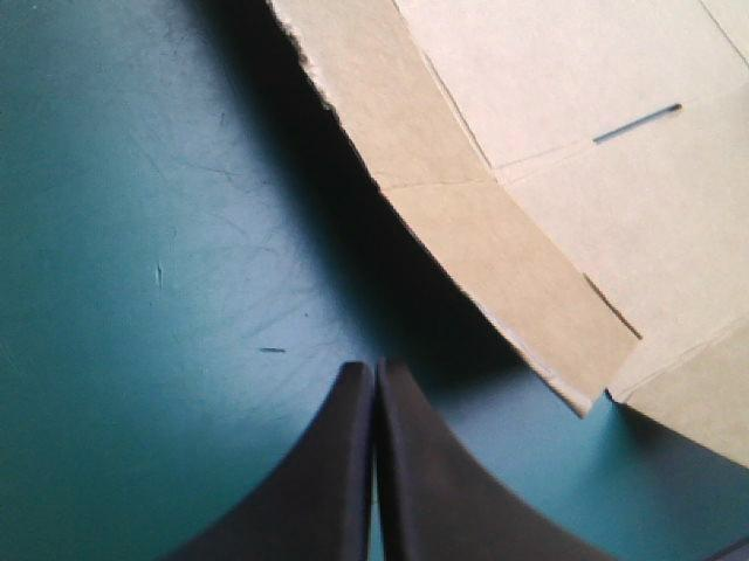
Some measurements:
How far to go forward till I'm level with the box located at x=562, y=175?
Around 16.3 cm
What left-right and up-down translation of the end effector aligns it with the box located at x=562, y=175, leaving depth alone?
Right: 8.9 cm, then up: 0.9 cm
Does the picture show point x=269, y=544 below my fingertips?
Yes
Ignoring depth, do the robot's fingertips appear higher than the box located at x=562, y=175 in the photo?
No
